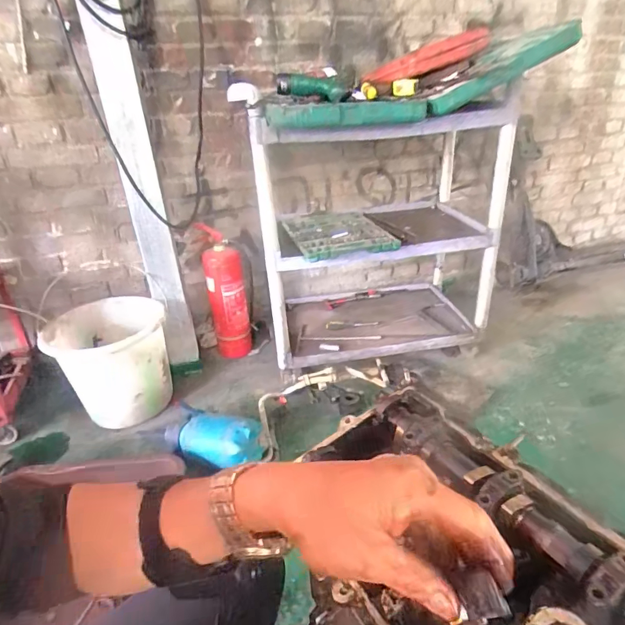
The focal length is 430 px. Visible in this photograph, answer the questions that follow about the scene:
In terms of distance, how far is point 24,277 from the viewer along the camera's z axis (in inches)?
50.35

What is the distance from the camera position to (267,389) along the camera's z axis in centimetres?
133.7

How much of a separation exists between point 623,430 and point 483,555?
1.180m

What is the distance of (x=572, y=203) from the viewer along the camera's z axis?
1.953 metres

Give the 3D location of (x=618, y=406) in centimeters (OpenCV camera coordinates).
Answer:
(88.5, 27.2, 119.5)

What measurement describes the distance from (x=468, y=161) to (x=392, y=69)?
0.784 m

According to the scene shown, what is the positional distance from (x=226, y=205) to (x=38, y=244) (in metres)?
0.616

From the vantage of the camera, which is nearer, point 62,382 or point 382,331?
point 62,382

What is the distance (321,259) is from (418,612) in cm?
94.6

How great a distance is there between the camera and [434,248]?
124.1 cm

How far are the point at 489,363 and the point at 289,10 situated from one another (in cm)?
130.6

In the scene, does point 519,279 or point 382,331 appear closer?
point 382,331

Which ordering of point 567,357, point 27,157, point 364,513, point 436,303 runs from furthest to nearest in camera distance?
point 436,303, point 567,357, point 27,157, point 364,513

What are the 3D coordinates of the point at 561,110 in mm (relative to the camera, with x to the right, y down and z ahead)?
(1016, -821, 1735)

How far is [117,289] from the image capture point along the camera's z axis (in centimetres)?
131.5

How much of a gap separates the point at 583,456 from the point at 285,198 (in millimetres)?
1258

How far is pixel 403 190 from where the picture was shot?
1673mm

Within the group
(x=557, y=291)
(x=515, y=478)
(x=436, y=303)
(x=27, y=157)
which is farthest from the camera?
(x=557, y=291)

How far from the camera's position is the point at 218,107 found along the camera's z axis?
52.85 inches

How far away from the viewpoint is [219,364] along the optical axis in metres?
1.423

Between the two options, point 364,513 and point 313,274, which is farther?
point 313,274

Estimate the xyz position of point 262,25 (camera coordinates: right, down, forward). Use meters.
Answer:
(-0.147, -0.840, 1.281)

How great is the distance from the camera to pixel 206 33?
1259mm
